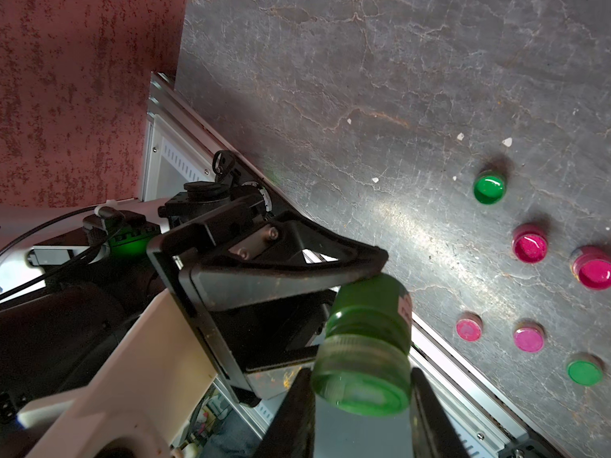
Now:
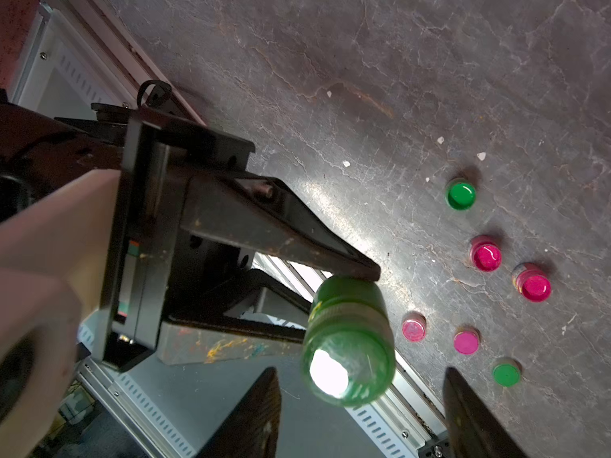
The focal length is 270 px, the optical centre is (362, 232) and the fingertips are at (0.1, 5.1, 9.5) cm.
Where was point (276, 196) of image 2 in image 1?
[282, 233]
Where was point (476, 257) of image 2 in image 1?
[518, 248]
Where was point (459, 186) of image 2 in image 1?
[484, 179]
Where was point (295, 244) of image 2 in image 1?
[284, 281]
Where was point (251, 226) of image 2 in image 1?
[245, 286]
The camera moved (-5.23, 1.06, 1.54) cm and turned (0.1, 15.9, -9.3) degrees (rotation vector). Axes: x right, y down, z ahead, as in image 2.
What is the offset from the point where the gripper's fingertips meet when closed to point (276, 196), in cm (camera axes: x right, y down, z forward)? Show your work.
In image 1: (282, 233)
Lens distortion: small
With the camera's turn undone = (282, 233) rotated by (-0.1, -15.9, 9.3) degrees = (192, 212)
Parallax in x = 192 - 276 = -84 px
Pixels from centre = 192 - 362 = -170 px
Depth = (focal length * move right - pixels from centre * move ahead) / parallax = (270 * (-5.23) - (-170) * 1.54) / (-84) = (-1412.1 - (-261.8)) / (-84) = -1150.3 / (-84) = 13.7 cm
Right of the camera = (x - centre x) * depth / focal length = (276 - 362) * 13.7 / 270 = -4.4 cm
Down from the camera = (y - centre y) * depth / focal length = (196 - 232) * 13.7 / 270 = -1.8 cm
From the fingertips = (right, down, depth) - fingertips = (-4.4, -1.8, 13.7) - (0.1, 5.1, 9.5) = (-4.5, -6.9, 4.2) cm
Would closing now pinch that exact spot? no
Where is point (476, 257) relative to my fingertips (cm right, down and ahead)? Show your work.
In image 1: (518, 248)
Lens distortion: small
With the camera's turn undone = (518, 248) rotated by (-0.1, -15.9, 9.3) degrees = (426, 263)
Parallax in x = 426 - 476 = -50 px
Pixels from centre = 426 - 362 = 64 px
Depth = (focal length * move right - pixels from centre * move ahead) / parallax = (270 * (-5.23) - 64 * 1.54) / (-50) = (-1412.1 - 98.56) / (-50) = -1510.66 / (-50) = 30.2 cm
Right of the camera ≈ 12.7 cm
Down from the camera ≈ 2.6 cm
From the fingertips = (right, down, depth) - fingertips = (12.7, 2.6, 30.2) - (0.1, 5.1, 9.5) = (12.6, -2.5, 20.7) cm
Would closing now pinch that exact spot? no
